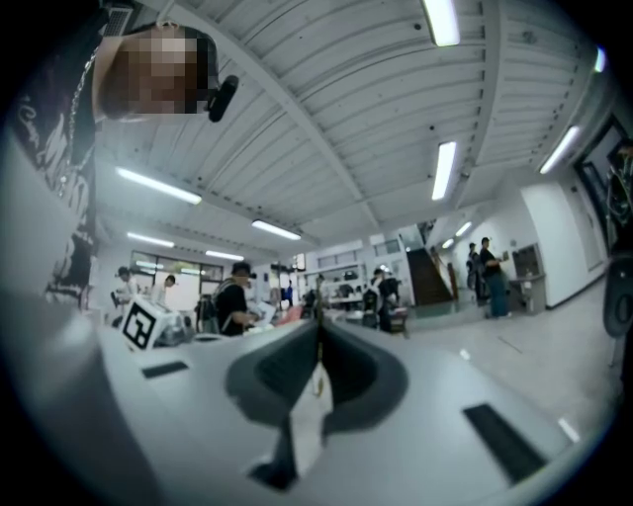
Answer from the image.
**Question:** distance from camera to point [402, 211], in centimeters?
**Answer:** about 336 cm

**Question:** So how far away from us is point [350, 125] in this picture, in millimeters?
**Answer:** about 1327 mm

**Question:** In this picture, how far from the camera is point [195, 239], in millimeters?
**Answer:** about 3259 mm

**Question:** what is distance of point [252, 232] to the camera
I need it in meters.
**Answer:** about 3.74 m

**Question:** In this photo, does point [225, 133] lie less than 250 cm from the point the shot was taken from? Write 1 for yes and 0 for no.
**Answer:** 1

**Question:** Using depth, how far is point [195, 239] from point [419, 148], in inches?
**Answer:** about 202 in

